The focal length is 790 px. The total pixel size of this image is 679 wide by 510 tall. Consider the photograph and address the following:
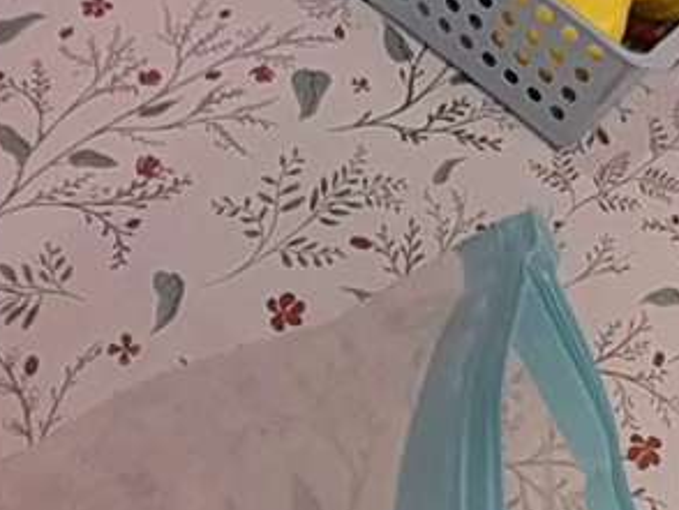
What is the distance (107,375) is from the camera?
300mm

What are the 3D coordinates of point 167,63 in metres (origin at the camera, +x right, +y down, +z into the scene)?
(-0.087, -0.096, 0.382)

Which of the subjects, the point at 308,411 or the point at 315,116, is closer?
the point at 308,411

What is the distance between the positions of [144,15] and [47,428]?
21.8 cm

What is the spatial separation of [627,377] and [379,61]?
0.668 ft

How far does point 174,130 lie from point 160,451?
0.15 m

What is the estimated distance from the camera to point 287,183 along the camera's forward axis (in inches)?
14.10

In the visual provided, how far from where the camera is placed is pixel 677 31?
348 mm

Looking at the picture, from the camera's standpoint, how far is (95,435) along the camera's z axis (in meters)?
0.29

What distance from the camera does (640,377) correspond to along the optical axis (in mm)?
340

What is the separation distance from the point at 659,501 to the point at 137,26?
1.122 ft

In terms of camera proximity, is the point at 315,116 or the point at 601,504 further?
the point at 315,116

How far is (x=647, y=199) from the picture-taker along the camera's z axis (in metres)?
0.39

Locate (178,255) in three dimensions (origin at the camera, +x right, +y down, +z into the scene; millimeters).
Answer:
(-68, -1, 331)

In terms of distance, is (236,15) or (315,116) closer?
(315,116)

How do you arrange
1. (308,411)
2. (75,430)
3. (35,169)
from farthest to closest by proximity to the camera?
1. (35,169)
2. (308,411)
3. (75,430)

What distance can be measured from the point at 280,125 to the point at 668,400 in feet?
0.73

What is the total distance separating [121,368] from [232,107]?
139 mm

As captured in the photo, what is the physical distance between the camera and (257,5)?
41.1cm

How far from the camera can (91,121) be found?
358mm

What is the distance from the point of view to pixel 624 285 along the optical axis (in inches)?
14.35

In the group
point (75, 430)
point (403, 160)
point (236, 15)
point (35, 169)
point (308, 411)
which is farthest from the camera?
point (236, 15)

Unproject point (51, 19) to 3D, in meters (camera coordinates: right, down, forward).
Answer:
(-0.152, -0.124, 0.385)
